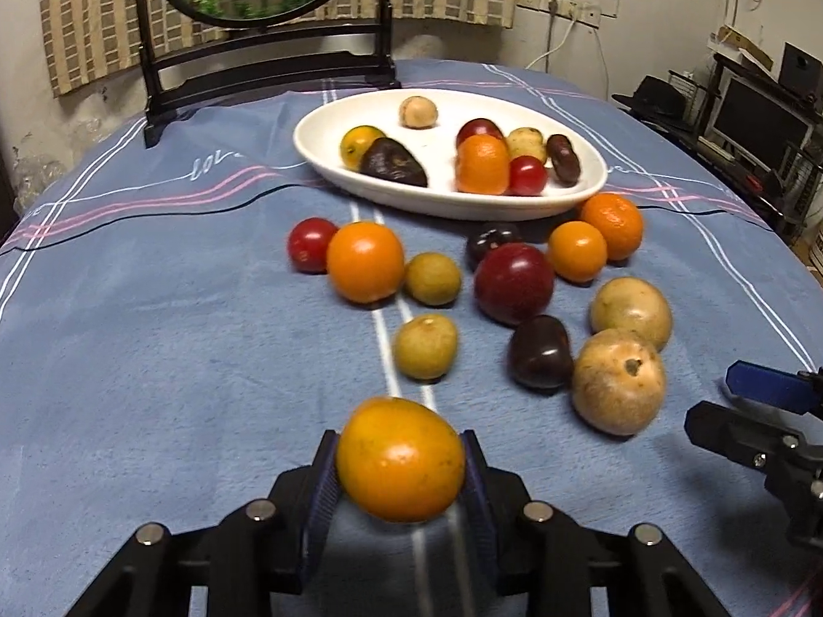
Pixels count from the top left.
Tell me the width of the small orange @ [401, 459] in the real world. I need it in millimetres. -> 36 mm.
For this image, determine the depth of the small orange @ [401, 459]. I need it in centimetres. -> 9.3 cm.
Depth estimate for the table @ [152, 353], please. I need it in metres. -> 0.161 m.
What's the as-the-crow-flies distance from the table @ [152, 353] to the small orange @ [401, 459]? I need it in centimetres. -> 14.3 cm.
